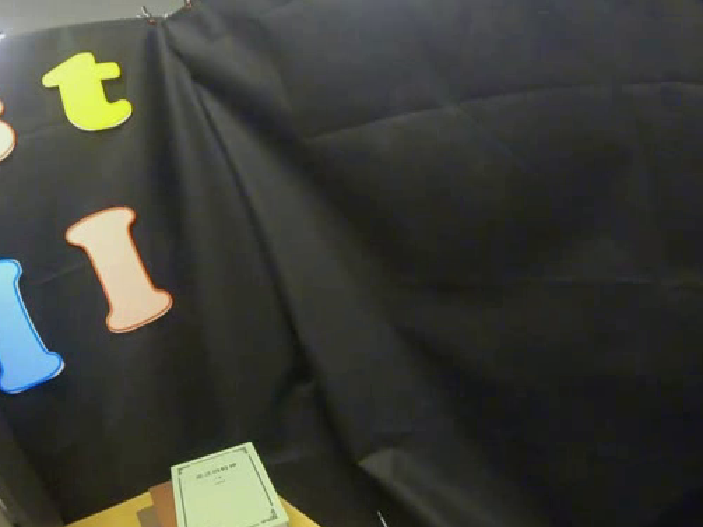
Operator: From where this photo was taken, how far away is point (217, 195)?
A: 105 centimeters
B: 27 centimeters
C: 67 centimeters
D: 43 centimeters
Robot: A
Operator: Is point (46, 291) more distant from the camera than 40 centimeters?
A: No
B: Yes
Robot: B
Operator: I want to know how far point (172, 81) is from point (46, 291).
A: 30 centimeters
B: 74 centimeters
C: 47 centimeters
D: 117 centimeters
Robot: B
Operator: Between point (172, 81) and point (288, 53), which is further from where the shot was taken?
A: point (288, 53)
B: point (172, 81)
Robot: B
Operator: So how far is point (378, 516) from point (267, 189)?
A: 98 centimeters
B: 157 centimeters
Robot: A
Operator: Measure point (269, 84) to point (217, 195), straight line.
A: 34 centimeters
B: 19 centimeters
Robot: A
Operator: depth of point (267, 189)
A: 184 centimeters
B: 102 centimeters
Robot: B
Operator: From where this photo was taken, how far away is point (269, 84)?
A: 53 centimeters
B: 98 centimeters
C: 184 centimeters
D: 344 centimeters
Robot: B
